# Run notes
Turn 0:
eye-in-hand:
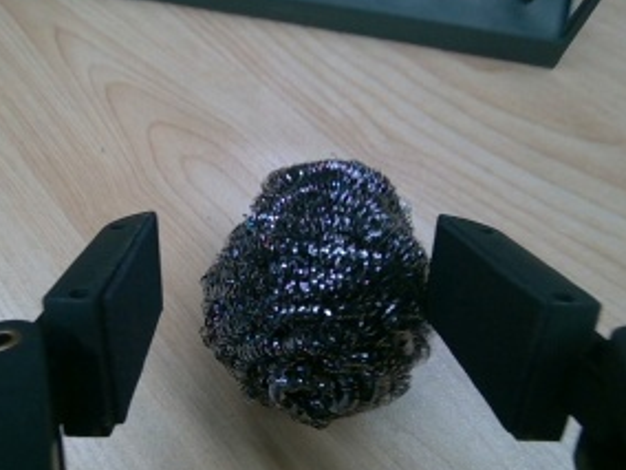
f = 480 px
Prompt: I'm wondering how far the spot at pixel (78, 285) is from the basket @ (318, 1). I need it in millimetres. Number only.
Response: 174

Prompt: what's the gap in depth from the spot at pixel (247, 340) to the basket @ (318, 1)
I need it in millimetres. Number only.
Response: 106

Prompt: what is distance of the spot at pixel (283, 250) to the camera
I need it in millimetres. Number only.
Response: 96

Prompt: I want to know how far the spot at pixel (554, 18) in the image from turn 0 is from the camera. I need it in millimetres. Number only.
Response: 198

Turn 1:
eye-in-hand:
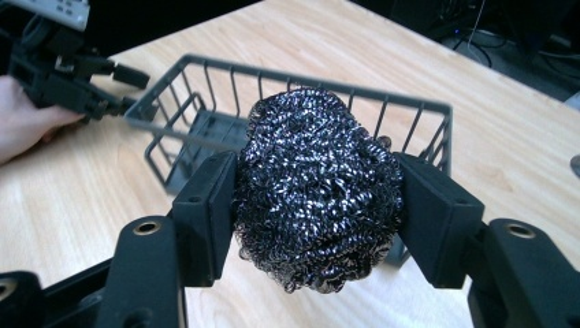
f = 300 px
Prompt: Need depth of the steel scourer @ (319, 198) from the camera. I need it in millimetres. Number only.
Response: 84

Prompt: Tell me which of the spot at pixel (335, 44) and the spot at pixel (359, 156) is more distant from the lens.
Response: spot at pixel (335, 44)

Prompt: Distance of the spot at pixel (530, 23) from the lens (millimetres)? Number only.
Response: 1268

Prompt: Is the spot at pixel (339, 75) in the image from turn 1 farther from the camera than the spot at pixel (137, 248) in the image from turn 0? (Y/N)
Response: Y

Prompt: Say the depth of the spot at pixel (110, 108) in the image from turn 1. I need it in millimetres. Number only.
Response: 313

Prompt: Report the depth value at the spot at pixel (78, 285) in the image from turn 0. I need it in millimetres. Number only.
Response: 68

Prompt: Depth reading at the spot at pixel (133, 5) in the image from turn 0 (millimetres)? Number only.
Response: 212

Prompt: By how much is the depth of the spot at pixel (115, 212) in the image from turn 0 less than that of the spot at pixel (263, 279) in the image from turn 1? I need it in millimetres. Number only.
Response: 83

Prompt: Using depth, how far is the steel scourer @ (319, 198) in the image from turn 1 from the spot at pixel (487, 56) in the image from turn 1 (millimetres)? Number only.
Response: 1816

